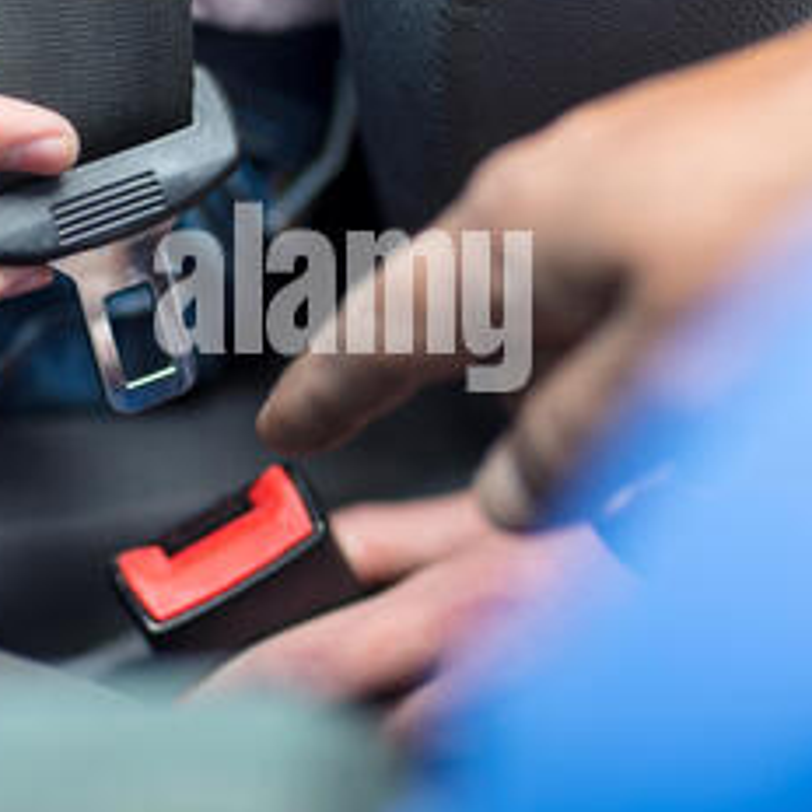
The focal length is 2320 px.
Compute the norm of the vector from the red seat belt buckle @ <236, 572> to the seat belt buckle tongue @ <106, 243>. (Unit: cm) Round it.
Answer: roughly 7 cm
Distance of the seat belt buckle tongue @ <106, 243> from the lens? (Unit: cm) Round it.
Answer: roughly 39 cm
